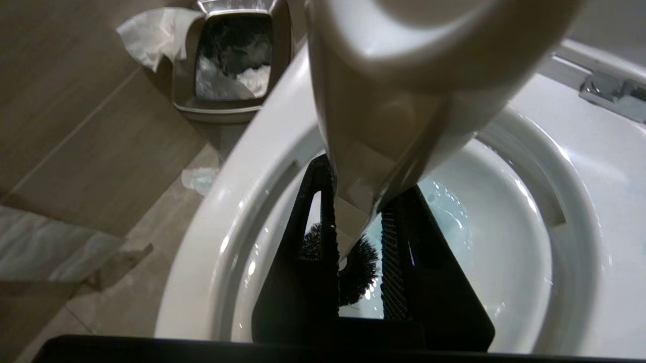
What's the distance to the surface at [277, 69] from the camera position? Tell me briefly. I'd say 19.0 in.
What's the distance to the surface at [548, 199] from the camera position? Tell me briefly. I'd say 12.5 in.
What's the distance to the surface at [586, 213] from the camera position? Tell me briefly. I'd say 10.7 in.
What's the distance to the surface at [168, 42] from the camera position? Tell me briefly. I'd say 19.5 in.
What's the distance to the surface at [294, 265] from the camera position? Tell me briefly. I'd say 3.1 in.
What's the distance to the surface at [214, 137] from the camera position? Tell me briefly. I'd say 21.5 in.
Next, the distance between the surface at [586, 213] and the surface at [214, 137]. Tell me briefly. Roughly 19.8 in in a straight line.
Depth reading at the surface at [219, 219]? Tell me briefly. Approximately 11.2 in.
